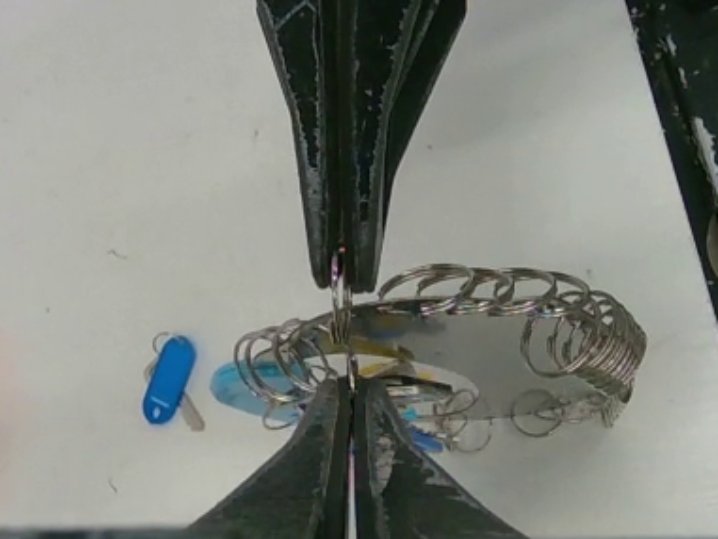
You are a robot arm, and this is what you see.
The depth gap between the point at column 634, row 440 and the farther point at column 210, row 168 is 5.6 in.
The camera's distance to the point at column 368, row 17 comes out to 5.0 in.
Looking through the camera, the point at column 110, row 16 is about 20.4 in away.
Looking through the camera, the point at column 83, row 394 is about 16.3 in away.
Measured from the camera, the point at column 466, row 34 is 15.2 in away.
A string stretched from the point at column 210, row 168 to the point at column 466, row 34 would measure 6.4 in.
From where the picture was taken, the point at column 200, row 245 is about 16.3 in away.
